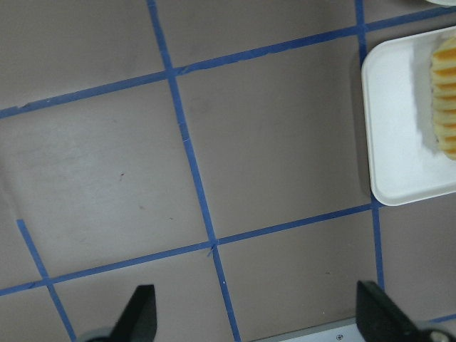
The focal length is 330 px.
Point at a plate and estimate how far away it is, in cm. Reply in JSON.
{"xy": [410, 171], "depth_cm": 46.4}
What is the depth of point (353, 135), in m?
0.44
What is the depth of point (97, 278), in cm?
48.2
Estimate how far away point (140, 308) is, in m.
0.12
